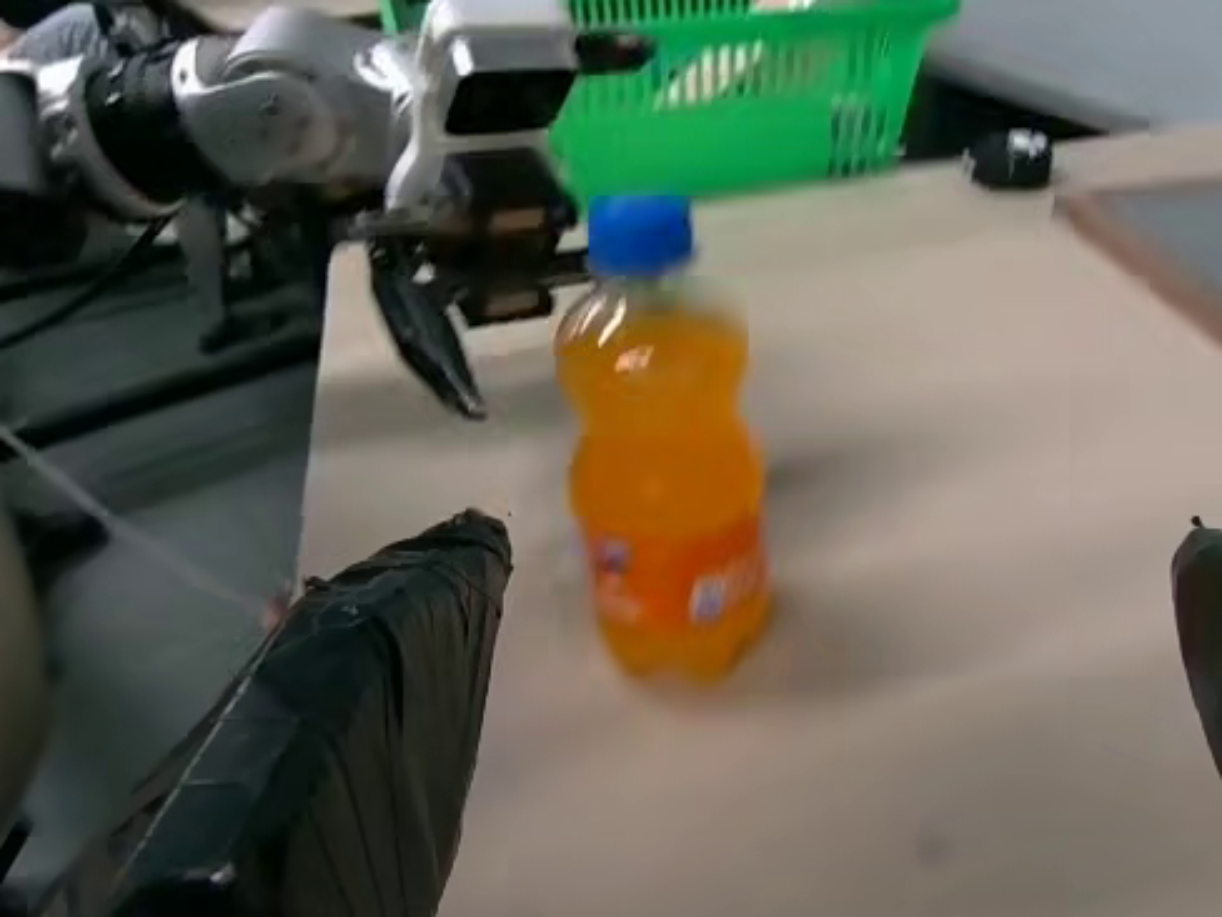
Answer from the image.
The bottle width in mm? Roughly is fine. Leave out the unit.
46
Along whichever side is longest, how long is the bottle in mm? Roughly is fine. Leave out the unit.
138
Give me the depth of the green basket. [mm] Roughly is fine. Leave out the unit.
664
